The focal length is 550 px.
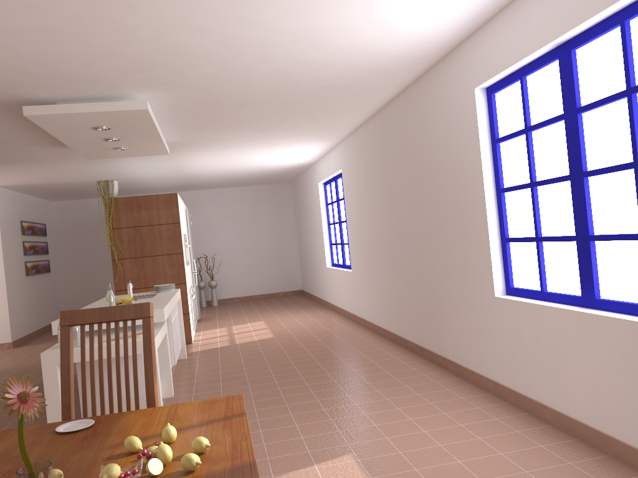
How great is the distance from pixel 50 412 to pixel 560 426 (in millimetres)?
3221

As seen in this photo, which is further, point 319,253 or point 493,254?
point 319,253

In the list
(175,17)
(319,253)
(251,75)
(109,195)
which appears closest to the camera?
(175,17)

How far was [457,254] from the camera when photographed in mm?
4315

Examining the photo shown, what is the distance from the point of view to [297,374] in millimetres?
5041

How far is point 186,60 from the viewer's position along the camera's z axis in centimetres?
369

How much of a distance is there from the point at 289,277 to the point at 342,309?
3988 mm

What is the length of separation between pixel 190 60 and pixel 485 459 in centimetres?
302

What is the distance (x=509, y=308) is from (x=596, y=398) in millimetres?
865

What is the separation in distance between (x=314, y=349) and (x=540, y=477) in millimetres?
3673

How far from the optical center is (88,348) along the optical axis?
12.3 ft

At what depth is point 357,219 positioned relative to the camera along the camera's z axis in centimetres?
713

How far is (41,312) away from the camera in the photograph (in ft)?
32.8

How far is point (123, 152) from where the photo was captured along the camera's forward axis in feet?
19.7

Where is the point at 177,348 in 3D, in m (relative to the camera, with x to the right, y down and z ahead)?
(-1.44, 1.12, 5.63)

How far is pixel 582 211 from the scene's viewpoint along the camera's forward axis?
9.67 ft

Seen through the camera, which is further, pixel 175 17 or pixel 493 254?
pixel 493 254

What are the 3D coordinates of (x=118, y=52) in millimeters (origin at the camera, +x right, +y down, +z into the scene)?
(-1242, -1157, 3425)

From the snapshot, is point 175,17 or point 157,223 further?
point 157,223

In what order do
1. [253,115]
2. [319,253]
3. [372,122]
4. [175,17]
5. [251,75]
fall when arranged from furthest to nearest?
[319,253], [372,122], [253,115], [251,75], [175,17]

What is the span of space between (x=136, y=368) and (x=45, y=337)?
840 cm

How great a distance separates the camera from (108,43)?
3.26m

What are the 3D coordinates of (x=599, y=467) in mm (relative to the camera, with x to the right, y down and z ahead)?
(1350, 1098, 2657)
